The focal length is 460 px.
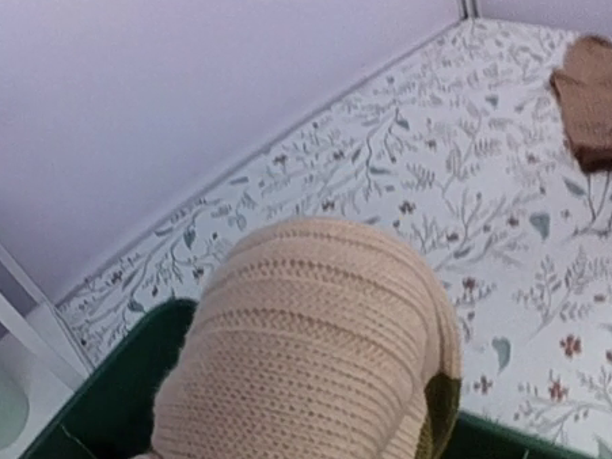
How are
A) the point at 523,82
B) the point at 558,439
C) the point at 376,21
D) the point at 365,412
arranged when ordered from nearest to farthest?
the point at 365,412
the point at 558,439
the point at 523,82
the point at 376,21

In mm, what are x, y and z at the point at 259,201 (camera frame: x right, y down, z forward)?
(-51, -31, 509)

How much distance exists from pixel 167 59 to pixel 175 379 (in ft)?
1.635

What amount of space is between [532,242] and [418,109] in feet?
0.871

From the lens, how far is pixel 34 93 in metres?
0.413

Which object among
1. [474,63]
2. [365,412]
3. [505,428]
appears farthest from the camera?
[474,63]

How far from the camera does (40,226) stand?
464mm

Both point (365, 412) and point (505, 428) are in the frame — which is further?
point (505, 428)

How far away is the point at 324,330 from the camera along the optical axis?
0.245 ft

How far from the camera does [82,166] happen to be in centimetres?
47.7

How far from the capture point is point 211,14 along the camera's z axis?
1.680 ft

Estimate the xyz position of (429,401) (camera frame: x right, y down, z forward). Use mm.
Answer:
(33, 45, 114)

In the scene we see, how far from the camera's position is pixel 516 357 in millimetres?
284

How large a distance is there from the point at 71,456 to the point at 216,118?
0.433 m

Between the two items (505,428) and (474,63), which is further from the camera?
(474,63)

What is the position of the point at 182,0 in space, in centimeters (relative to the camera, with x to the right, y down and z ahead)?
(-13.9, -27.0, 48.4)

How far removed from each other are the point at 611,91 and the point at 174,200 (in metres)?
0.563

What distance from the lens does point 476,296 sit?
1.086 feet

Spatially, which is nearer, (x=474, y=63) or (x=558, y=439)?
(x=558, y=439)

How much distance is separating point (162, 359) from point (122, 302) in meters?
0.176

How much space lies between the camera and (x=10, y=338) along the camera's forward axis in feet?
1.319

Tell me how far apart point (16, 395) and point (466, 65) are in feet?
2.217

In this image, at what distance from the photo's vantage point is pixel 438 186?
1.436 feet
